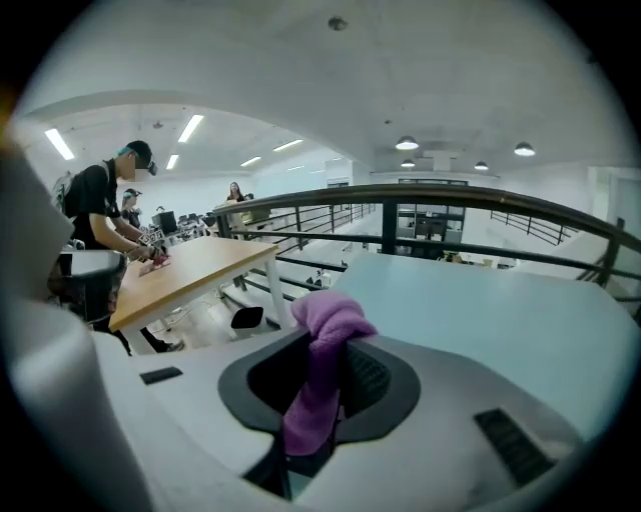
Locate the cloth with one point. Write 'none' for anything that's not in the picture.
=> (x=317, y=385)
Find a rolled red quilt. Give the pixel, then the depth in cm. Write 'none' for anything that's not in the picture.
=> none
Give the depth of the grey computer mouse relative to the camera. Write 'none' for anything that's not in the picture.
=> none
